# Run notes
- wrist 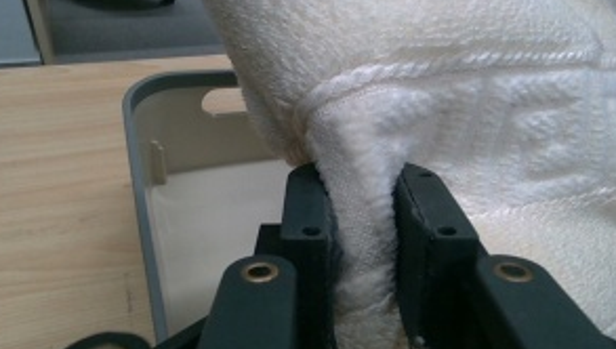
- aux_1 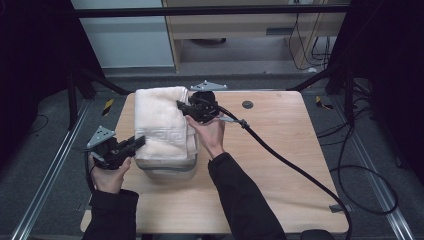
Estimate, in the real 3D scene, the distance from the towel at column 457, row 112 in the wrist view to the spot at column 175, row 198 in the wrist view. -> 28.1 cm
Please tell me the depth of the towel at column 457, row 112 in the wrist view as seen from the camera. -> 10.3 cm
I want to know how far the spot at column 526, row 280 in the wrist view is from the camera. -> 6.7 cm
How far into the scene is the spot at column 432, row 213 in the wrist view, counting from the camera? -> 8.1 cm
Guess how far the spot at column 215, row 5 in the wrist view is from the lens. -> 9.1 cm
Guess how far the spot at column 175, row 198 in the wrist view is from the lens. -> 34.8 cm
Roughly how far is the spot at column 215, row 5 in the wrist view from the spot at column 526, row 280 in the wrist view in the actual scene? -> 7.5 cm
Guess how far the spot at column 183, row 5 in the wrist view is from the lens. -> 185.1 cm
